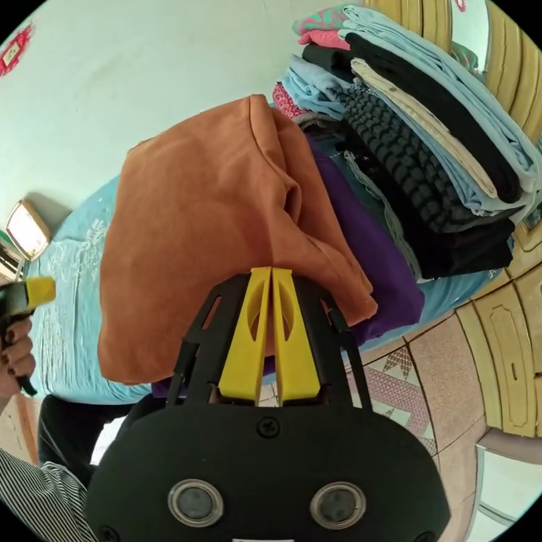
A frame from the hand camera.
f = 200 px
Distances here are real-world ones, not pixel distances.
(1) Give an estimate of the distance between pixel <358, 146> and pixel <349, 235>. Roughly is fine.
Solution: ~27 cm.
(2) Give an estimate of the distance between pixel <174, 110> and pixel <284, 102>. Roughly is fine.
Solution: ~73 cm.
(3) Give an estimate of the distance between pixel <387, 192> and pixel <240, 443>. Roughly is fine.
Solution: ~42 cm.
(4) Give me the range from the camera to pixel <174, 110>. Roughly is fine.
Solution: ~78 cm.
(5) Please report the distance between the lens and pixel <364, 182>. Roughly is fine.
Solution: ~40 cm.
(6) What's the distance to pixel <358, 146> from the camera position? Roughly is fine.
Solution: ~34 cm.
